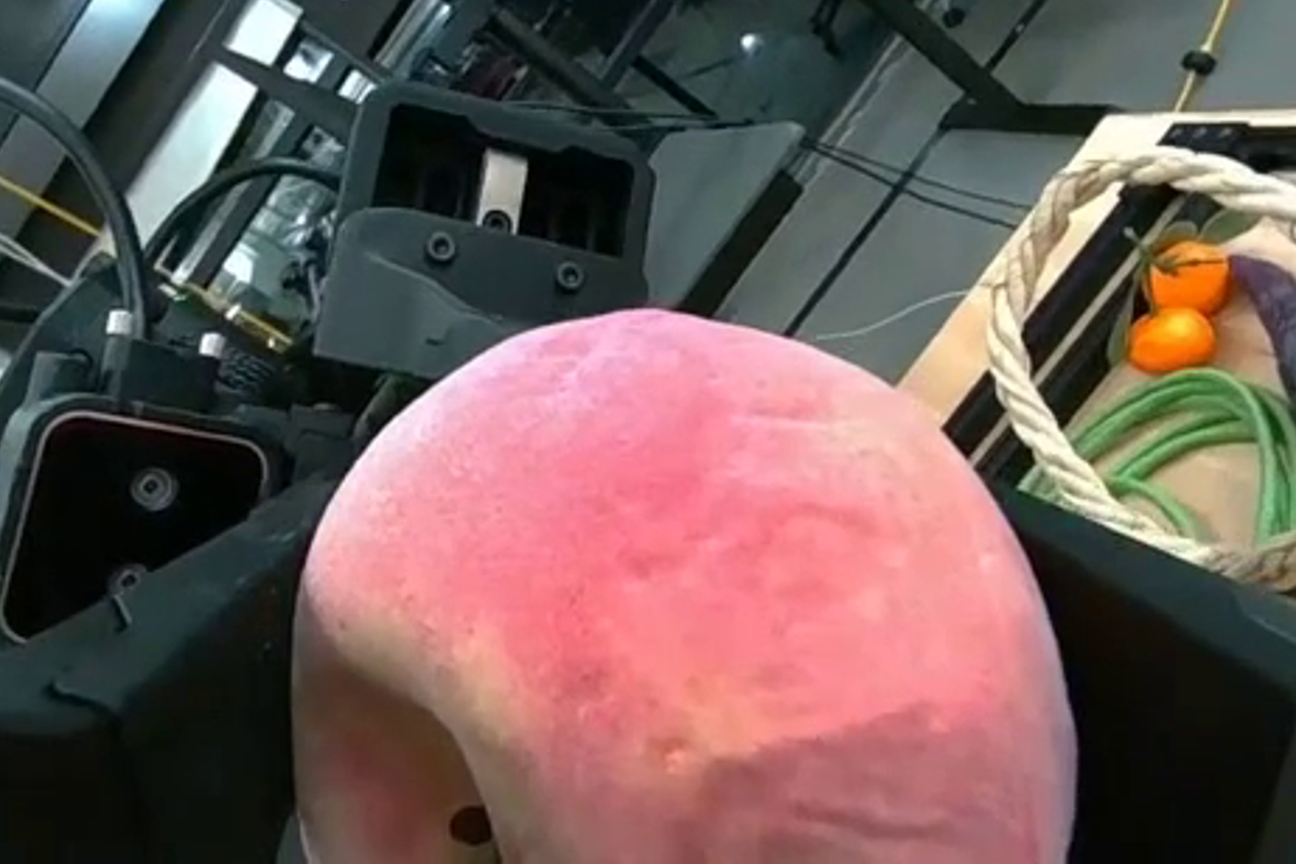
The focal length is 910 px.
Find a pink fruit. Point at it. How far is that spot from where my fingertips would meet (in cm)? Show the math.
Where the fingertips would meet: pixel (653, 513), depth ≈ 10.9 cm
Pink fruit: pixel (674, 635), depth ≈ 6.9 cm
Forward = object depth − fingertip depth = 6.9 − 10.9 = -4.0 cm
Right of the fingertips ≈ -0.2 cm
Down from the fingertips ≈ 0.2 cm
Straight-line distance = √(forward² + right² + down²) = √((-4.0)² + (-0.2)² + 0.2²) = 4.0 cm
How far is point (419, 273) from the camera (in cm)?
17.1
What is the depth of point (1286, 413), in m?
0.44
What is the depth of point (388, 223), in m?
0.17
